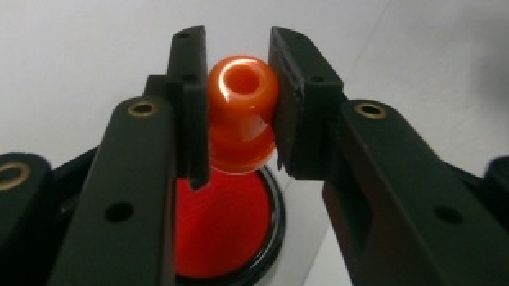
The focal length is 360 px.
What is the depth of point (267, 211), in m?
0.139
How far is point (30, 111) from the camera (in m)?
0.175
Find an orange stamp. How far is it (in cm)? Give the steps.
Location: (241, 110)
Endpoints: (243, 56), (243, 174)
Size in pixels = 174 - 56 = 118 px
Actual size ≈ 3.3 cm
Distance = focal length * actual size / size in pixels = 360 * 3.3 / 118 = 10.1 cm
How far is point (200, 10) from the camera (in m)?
0.251
